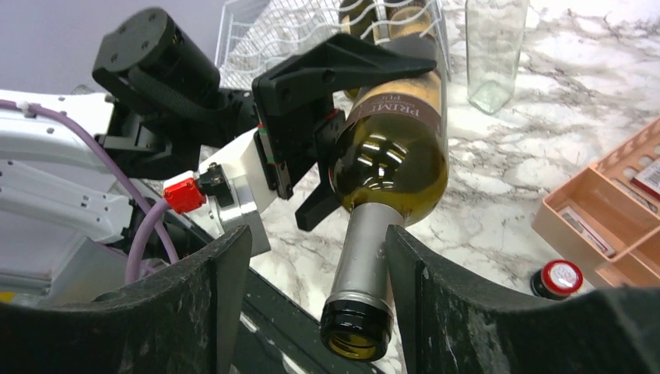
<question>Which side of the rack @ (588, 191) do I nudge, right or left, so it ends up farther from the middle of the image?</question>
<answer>Left.</answer>
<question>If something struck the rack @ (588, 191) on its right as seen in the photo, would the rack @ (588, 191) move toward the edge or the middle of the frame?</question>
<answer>The middle.</answer>
